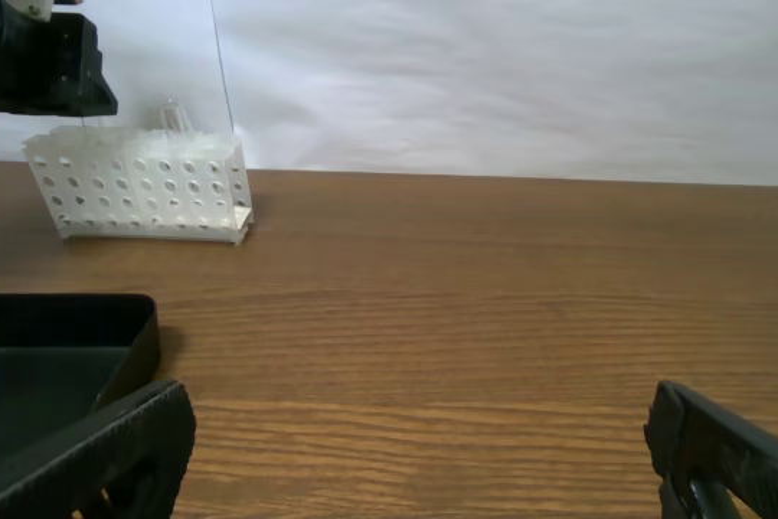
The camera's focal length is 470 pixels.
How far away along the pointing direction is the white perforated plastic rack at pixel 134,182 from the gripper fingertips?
Approx. 13 in.
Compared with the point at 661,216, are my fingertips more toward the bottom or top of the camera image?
Bottom.
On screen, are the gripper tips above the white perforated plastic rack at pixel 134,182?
No.
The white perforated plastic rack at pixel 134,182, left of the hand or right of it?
Left.
